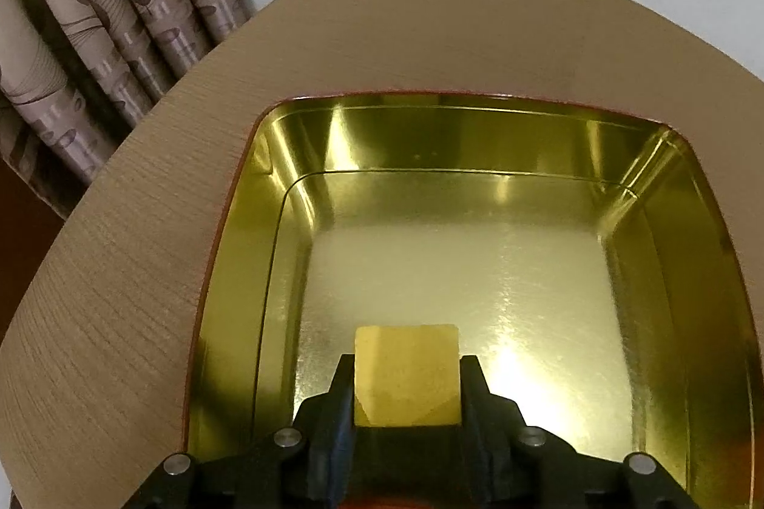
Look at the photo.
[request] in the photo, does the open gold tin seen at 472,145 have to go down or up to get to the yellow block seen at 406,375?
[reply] Down.
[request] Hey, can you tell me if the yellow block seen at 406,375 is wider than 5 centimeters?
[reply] No.
